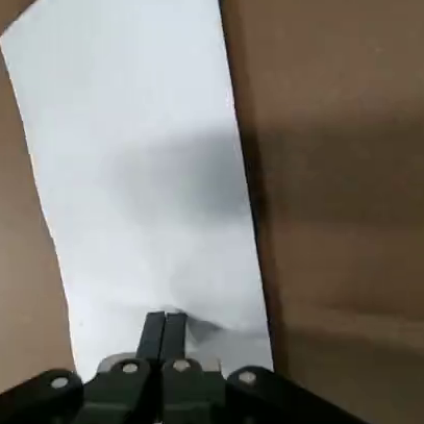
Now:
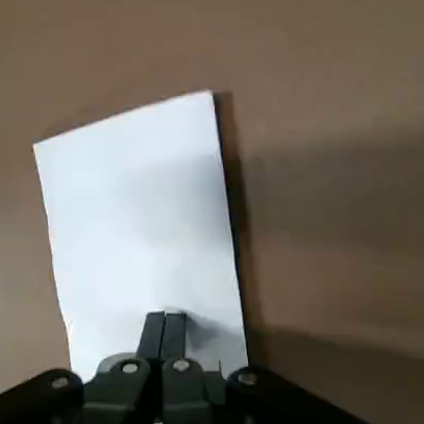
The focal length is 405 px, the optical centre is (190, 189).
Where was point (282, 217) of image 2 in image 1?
[285, 44]
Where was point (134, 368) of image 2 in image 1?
on the gripper
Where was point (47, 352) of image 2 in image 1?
[35, 276]
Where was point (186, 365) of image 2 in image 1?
on the gripper
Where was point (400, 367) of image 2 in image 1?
[421, 184]
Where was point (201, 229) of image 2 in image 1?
[194, 85]
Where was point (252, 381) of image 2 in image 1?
on the gripper
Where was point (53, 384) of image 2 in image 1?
on the gripper
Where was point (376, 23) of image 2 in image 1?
out of view
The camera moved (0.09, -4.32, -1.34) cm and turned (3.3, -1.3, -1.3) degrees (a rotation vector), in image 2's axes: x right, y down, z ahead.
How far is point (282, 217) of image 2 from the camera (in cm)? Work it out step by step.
Match in image 1: (285, 44)
Lens distortion: small
Corrected for the turn = (285, 44) rotated by (-3.3, 1.3, 1.3) degrees = (296, 71)
Parallax in y = 71 − 217 = -146 px
Pixels from centre = 71 − 189 = -118 px
Depth = (focal length × move down − pixels from centre × move ahead) ÷ parallax = (405 × (-4.32) − (-118) × (-1.34)) ÷ (-146) = (-1749.6 − 158.12) ÷ (-146) = -1907.72 ÷ (-146) = 13.1 cm
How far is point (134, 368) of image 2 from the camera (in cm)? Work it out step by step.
Match in image 1: it moves with the camera, so can't triangulate
Depth by eye ≈ 10.9 cm
